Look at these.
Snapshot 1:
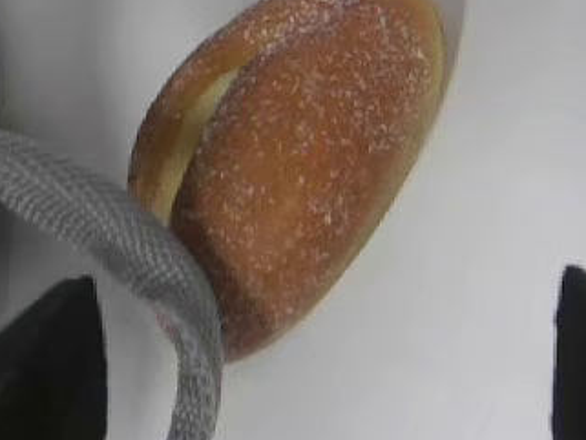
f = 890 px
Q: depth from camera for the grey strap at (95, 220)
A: About 7.3in
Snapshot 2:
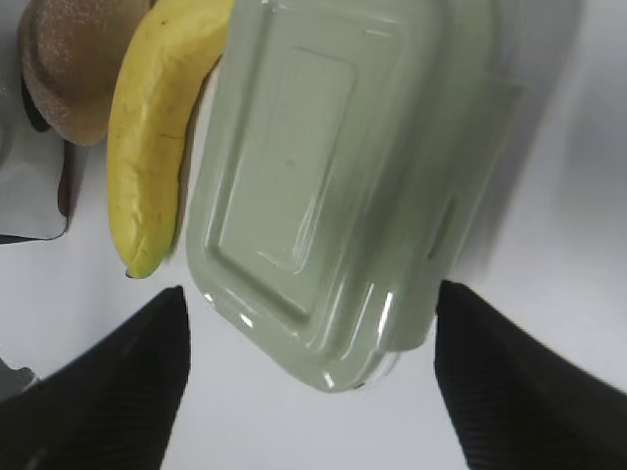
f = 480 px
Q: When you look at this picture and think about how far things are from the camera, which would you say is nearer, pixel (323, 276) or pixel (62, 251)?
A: Pixel (323, 276)
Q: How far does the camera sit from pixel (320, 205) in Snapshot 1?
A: About 8.2in
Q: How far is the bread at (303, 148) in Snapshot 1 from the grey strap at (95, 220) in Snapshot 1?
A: About 2.0in
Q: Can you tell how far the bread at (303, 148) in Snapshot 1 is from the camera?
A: About 8.2in
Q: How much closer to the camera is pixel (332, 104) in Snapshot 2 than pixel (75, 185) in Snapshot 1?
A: 1.5in
